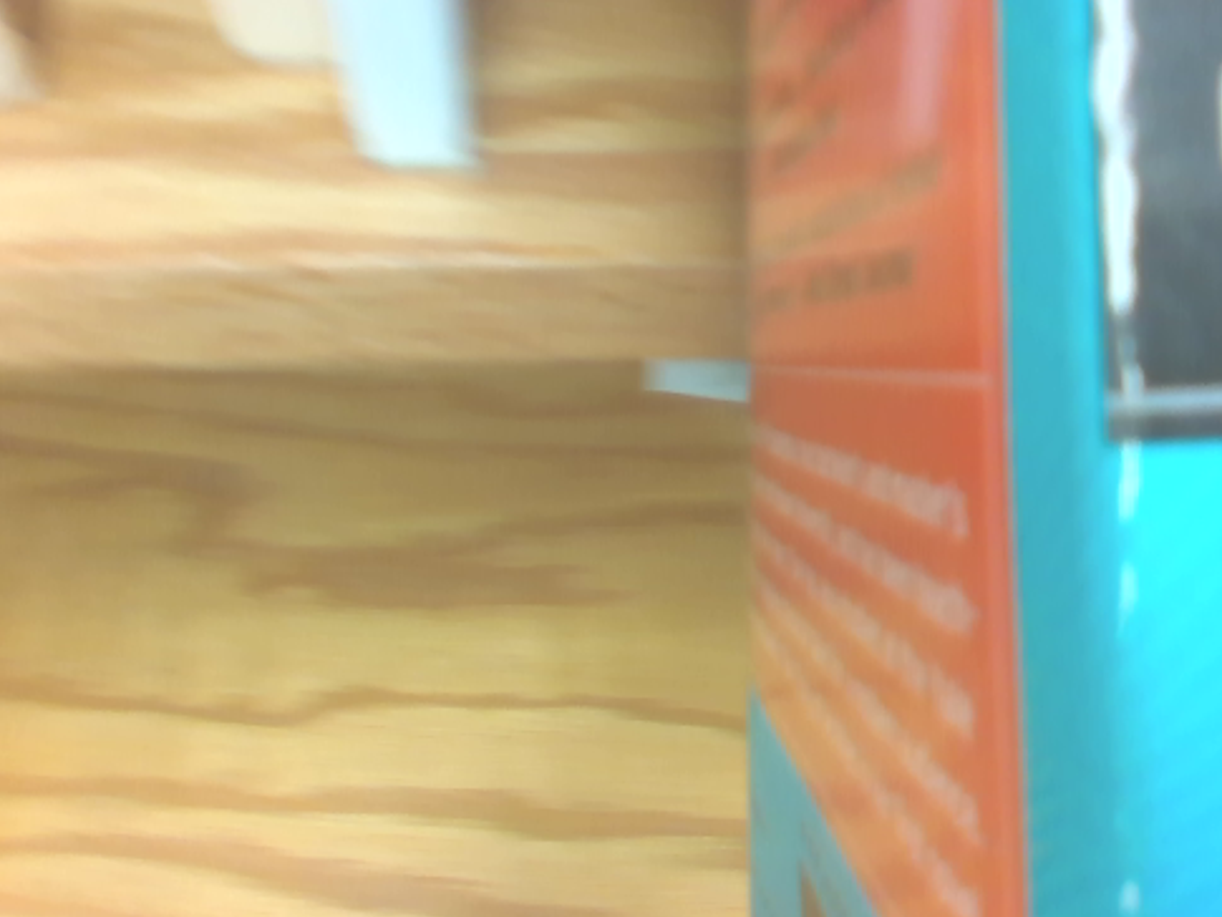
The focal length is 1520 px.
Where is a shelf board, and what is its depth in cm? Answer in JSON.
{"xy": [185, 215], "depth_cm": 18.4}
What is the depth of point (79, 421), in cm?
56.5
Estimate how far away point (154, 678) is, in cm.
50.5
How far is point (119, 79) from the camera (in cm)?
19.7
